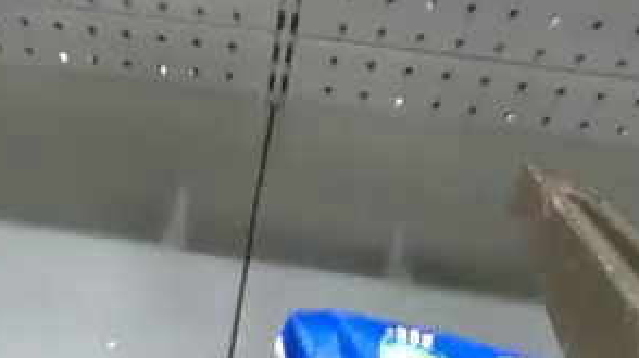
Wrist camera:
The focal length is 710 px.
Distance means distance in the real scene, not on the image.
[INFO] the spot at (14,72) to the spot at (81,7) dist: 7.3 centimetres
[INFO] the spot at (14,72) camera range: 49.1 centimetres
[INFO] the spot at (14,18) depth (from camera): 47.3 centimetres
